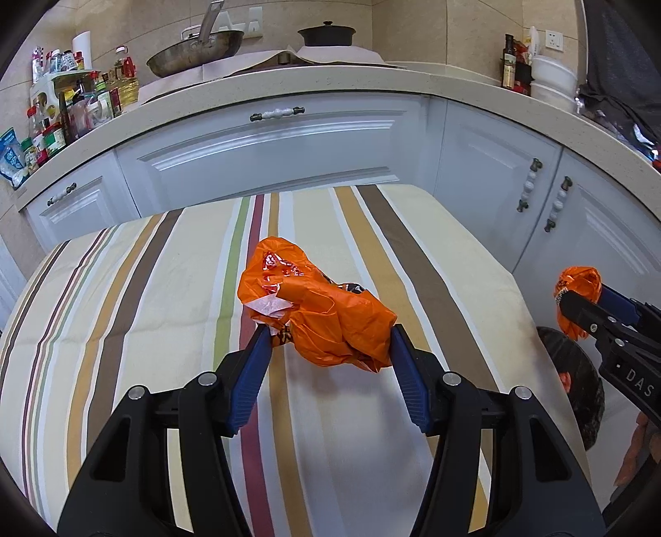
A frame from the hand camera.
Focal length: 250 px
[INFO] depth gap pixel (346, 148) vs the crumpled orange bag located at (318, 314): 48.9 cm
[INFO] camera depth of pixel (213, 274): 22.4 cm
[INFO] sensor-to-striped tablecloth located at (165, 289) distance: 21.0 cm
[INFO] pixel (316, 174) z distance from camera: 60.7 cm
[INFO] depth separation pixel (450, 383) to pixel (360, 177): 59.3 cm
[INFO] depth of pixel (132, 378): 14.0 cm
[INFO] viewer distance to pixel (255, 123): 47.6 cm
